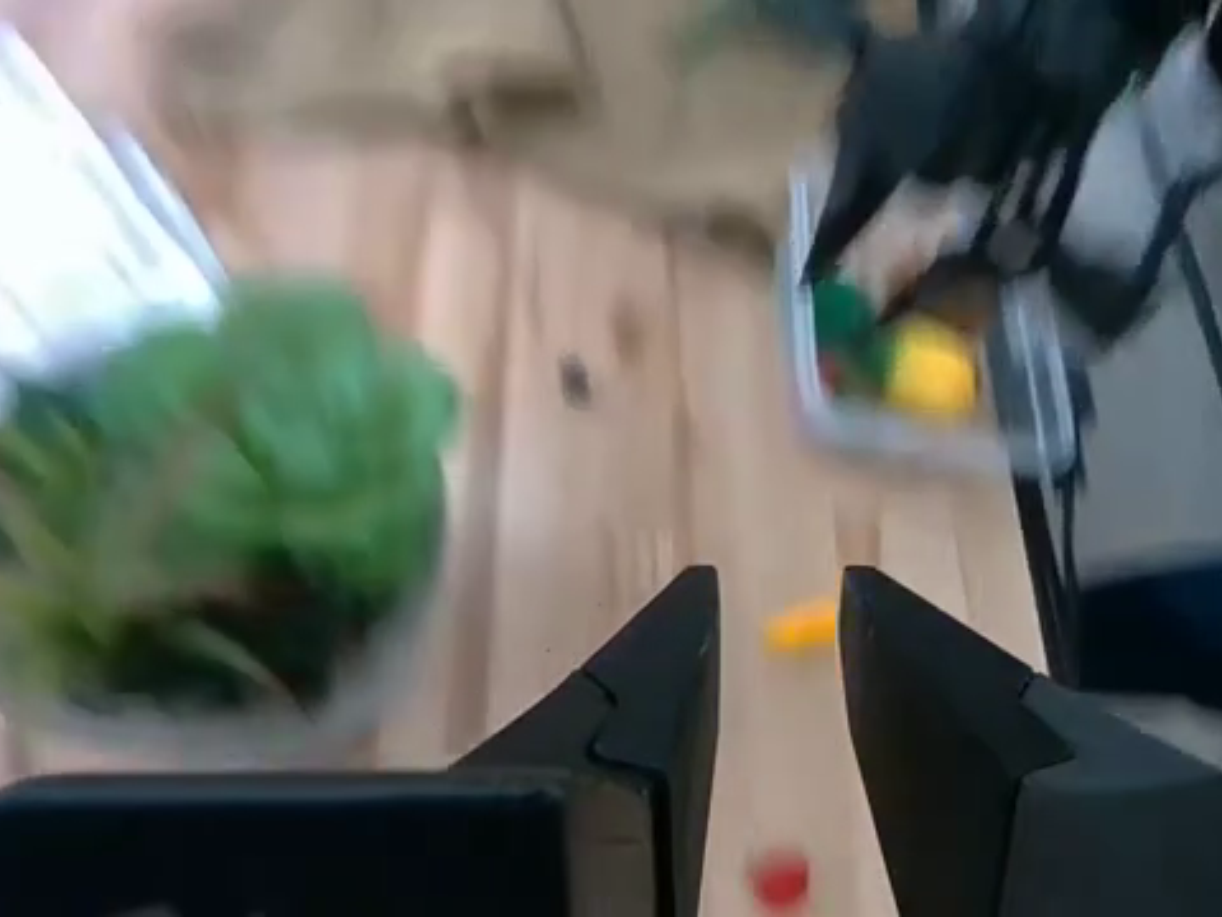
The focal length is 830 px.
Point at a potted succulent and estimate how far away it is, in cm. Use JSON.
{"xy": [189, 518], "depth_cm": 19.9}
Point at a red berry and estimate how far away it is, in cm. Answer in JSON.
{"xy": [777, 874], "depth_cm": 37.9}
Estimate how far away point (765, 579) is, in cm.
43.5
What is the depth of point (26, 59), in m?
0.385
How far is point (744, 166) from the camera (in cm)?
53.3
